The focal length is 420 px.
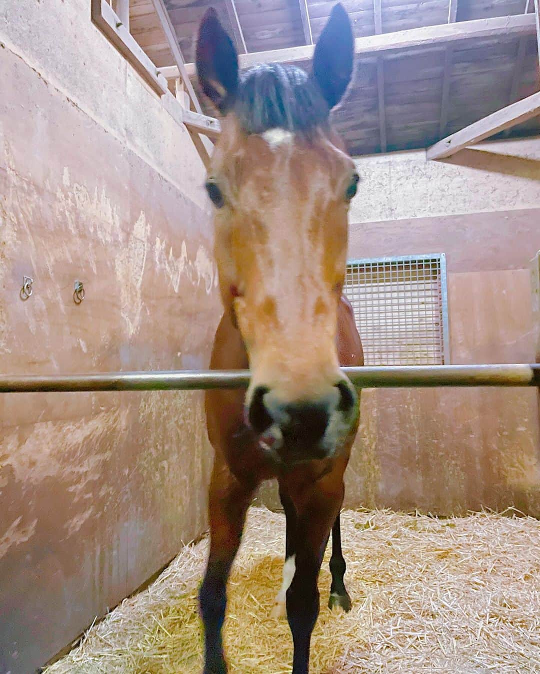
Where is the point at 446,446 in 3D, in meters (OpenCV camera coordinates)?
(1.23, 0.76, 2.96)

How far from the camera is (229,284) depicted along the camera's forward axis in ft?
2.97

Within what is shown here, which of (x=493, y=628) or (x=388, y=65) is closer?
(x=493, y=628)

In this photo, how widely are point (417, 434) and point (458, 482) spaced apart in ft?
1.32

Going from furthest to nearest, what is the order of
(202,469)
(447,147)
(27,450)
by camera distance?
(447,147) → (202,469) → (27,450)

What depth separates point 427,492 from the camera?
294 centimetres

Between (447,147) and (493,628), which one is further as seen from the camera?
(447,147)

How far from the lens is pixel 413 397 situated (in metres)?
3.03

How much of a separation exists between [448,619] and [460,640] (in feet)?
0.40

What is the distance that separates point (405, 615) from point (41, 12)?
2.66 m

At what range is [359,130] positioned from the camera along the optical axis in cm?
345

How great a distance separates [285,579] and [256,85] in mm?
1833

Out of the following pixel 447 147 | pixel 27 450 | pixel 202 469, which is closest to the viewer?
pixel 27 450

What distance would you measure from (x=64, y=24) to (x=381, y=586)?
8.87ft

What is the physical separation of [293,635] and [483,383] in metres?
1.03

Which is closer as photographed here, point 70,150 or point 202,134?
point 70,150

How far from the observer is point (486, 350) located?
299 cm

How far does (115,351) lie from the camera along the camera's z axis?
182 cm

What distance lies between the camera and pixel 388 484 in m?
3.00

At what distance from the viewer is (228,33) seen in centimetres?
101

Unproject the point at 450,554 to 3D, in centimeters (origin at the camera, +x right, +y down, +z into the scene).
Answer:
(99, 119, 231)

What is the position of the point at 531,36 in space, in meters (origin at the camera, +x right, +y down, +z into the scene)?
(1.74, -2.00, 2.82)

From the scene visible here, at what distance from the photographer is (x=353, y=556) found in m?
2.30
